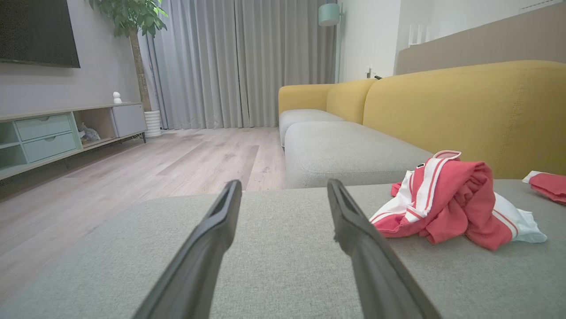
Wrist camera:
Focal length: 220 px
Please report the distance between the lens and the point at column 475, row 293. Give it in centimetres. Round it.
21 centimetres
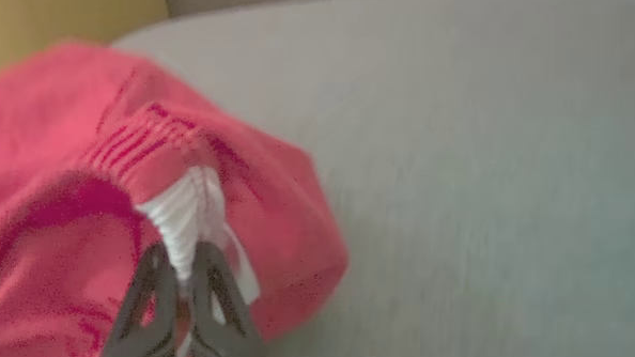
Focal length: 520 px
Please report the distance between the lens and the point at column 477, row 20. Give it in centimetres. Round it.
45 centimetres
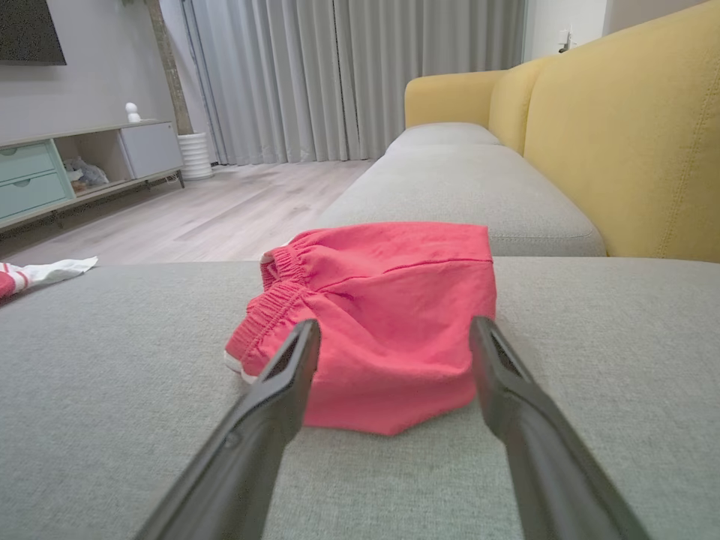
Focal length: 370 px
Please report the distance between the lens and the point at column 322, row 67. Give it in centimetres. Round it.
352 centimetres
